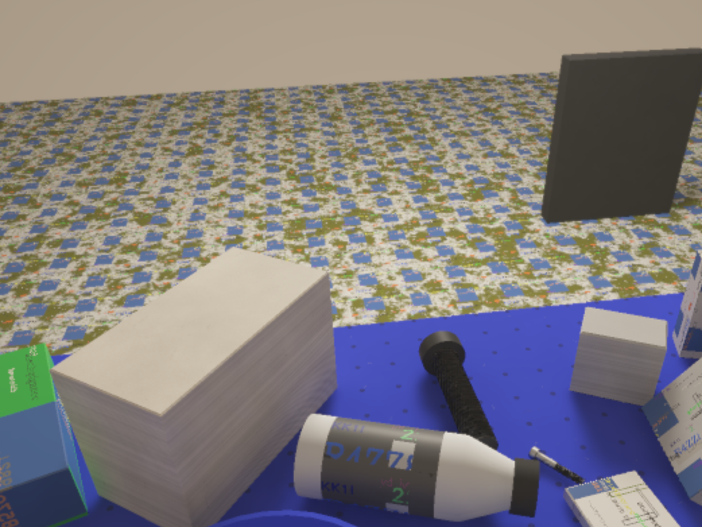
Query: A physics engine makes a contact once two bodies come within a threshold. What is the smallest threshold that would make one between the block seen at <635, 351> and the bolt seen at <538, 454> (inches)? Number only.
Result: 2.6
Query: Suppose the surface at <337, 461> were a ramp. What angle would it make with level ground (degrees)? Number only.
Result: 45
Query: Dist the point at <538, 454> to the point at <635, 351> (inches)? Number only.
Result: 3.7
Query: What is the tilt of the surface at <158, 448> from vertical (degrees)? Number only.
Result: 0
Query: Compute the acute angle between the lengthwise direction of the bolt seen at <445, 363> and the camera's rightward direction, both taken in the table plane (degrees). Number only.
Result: 82
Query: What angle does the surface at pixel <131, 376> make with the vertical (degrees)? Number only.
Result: 90
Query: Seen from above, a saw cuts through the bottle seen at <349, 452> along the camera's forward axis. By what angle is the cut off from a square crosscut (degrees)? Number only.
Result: 15
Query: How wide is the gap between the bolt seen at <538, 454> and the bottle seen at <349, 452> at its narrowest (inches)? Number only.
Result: 1.1
